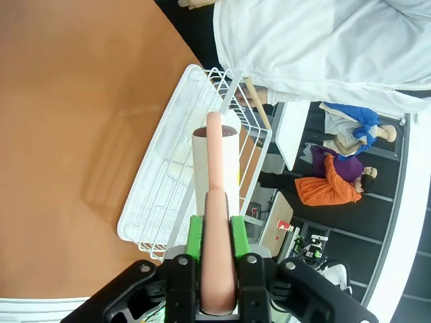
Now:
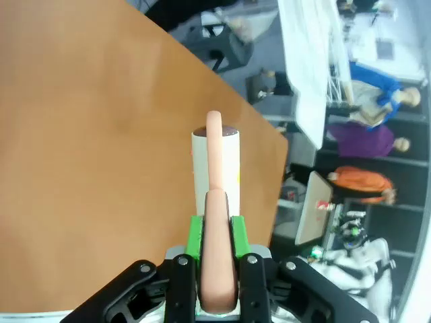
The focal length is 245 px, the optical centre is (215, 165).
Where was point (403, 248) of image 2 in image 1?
[357, 279]
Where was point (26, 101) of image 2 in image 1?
[26, 65]
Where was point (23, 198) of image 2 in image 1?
[2, 170]
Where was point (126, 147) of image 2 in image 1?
[115, 135]
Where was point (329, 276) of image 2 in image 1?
hidden
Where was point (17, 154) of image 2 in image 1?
[4, 120]
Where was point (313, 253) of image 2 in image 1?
hidden
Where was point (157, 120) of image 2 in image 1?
[149, 113]
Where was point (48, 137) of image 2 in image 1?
[40, 109]
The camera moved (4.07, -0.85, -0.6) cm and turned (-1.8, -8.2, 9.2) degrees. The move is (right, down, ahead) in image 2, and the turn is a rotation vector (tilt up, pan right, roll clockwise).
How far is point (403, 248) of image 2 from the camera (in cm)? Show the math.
In image 1: (357, 279)
Lens distortion: too large to triangulate
Depth by eye ≈ 333.0 cm
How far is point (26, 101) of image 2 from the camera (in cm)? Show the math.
In image 1: (26, 65)
Lens distortion: too large to triangulate
Depth by eye ≈ 27.2 cm
